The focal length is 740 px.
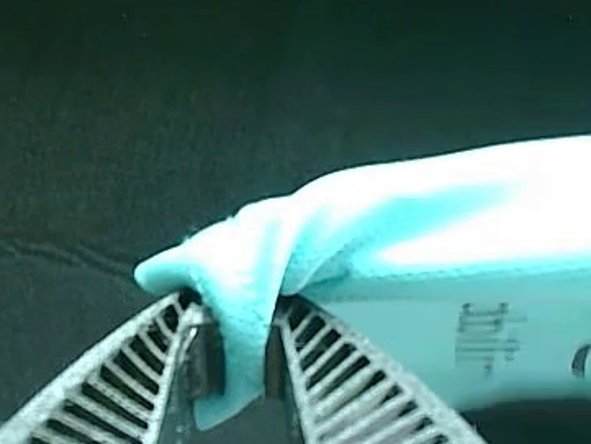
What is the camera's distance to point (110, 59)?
0.459 metres

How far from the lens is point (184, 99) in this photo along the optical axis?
17.49 inches

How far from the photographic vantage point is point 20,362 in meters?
0.390

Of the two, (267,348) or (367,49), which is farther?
(367,49)

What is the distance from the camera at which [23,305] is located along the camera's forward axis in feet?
1.314

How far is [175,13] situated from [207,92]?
6.3 centimetres

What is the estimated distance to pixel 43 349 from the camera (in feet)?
1.283

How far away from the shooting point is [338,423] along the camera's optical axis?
0.320 feet

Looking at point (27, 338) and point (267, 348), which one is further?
point (27, 338)

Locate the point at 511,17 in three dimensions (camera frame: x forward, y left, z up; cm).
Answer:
(45.1, -13.2, 12.5)

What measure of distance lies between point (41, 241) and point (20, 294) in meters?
0.031

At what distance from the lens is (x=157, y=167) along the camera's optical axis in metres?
0.428

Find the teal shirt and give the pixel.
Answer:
[581, 244]

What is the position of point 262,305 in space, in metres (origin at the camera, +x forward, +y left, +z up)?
(0.125, 0.005, -0.014)

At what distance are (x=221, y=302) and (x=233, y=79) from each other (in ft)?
1.108

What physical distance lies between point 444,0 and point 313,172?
0.471ft

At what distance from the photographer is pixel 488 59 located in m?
0.440
